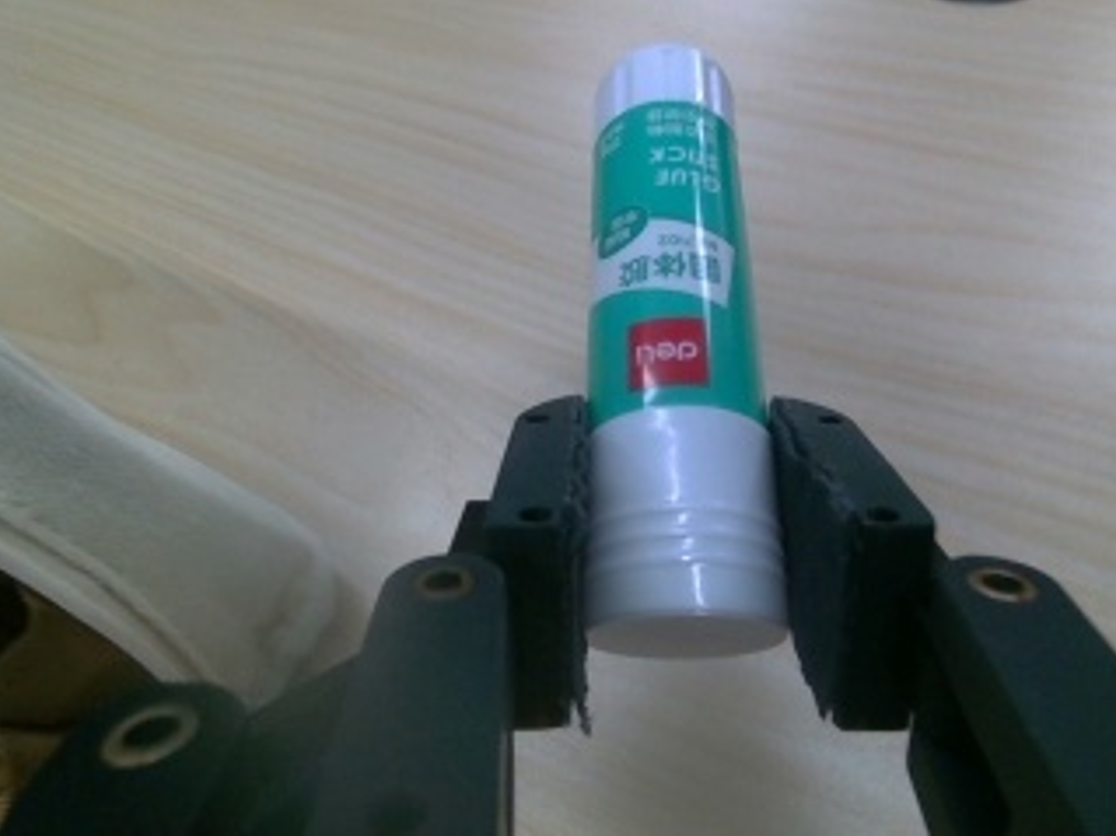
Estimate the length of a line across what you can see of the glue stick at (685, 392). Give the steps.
True span ≈ 8.1 cm
Opposite edges: (685, 47), (685, 655)
Span in the image = 655 - 47 = 608 px
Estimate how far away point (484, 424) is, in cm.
19.0
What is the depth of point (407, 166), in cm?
25.5
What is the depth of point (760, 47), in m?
0.27
